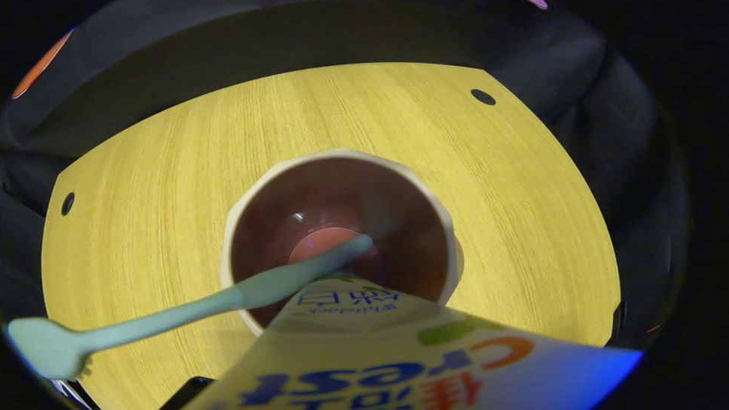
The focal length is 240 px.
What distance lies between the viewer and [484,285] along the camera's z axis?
0.727ft

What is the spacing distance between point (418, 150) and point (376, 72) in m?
0.193

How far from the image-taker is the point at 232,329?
0.525ft

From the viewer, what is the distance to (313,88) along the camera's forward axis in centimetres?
30.8

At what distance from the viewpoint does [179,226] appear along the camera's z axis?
190mm

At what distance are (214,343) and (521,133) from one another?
0.563 metres

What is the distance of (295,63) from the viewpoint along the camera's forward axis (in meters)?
0.316

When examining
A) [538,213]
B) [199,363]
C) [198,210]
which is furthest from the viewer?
[538,213]

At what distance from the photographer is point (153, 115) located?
9.58 inches

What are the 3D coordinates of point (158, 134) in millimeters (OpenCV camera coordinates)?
(-282, -126, 231)

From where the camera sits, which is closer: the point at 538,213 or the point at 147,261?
the point at 147,261

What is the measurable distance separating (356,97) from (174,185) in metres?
0.266

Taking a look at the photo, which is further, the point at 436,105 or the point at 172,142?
the point at 436,105

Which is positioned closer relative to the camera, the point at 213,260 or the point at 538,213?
the point at 213,260

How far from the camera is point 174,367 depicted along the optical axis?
12.4 cm

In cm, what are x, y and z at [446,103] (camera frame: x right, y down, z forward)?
(13.4, -18.6, 33.8)

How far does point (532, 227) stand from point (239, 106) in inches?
17.32

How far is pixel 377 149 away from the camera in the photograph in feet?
0.875

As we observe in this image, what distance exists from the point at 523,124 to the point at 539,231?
0.261m

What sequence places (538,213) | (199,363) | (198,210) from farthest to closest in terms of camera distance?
(538,213) > (198,210) > (199,363)

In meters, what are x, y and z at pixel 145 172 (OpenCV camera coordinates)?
(-0.271, -0.058, 0.205)

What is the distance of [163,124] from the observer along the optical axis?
0.787ft

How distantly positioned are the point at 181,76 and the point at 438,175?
413mm
